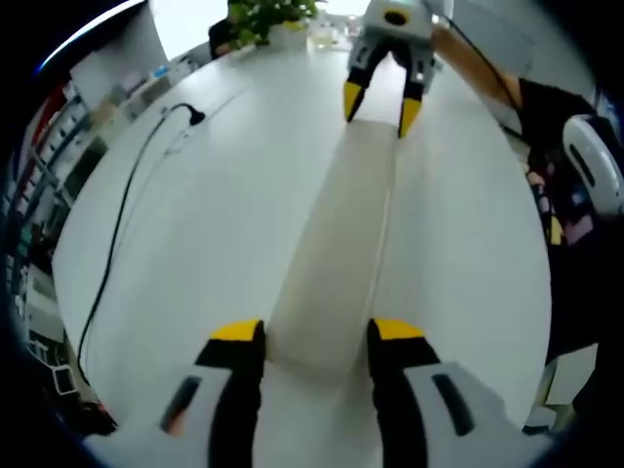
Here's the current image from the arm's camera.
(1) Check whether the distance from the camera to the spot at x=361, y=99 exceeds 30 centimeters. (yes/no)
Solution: No
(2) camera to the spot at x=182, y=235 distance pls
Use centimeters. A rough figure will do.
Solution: The camera is 18 centimeters from the spot at x=182, y=235.
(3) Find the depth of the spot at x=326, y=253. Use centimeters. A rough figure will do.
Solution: That's 13 centimeters.
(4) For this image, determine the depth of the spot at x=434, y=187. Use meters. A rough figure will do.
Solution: 0.18 meters or so.
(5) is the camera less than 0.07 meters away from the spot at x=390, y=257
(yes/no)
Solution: No
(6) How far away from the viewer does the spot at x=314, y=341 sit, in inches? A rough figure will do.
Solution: Roughly 4 inches.
